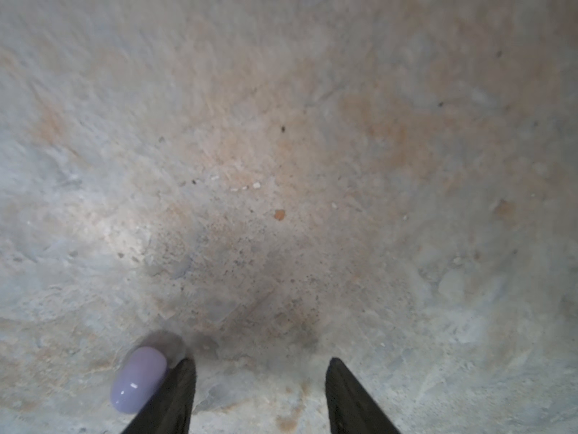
Tell me the distance from the viewpoint to pixel (133, 268). [cm]

7.3

Q: distance between pixel (133, 268) and pixel (32, 84), in cm?

5.3

Please estimate how far pixel (201, 197) lies from pixel (311, 67). [cm]

4.8

Judging from the image, how far is pixel (149, 271) from pixel (133, 303), in cm?

1.3

camera to pixel (311, 67) distance pls
[cm]

7.4

the depth at pixel (466, 118), in cm?

9.2

